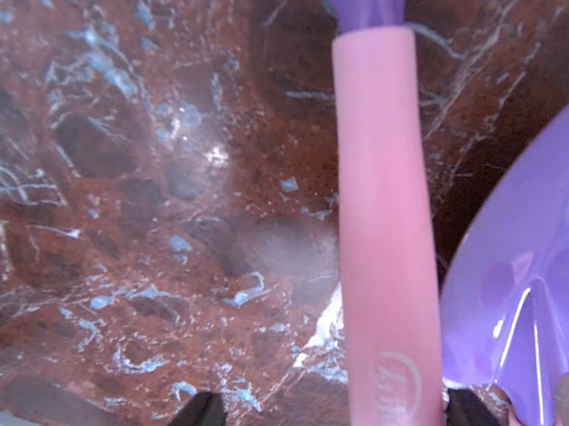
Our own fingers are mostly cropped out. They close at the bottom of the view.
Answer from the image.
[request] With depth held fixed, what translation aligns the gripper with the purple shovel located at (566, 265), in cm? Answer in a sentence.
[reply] In the wrist camera view, aligning the jaws with the purple shovel located at (566, 265) takes a move of 6.5 cm to the right and 2.9 cm up.
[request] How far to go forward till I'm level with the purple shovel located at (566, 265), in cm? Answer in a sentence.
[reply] Only counting the approach direction, the purple shovel located at (566, 265) is forward of the fingertip plane by 2.0 cm.
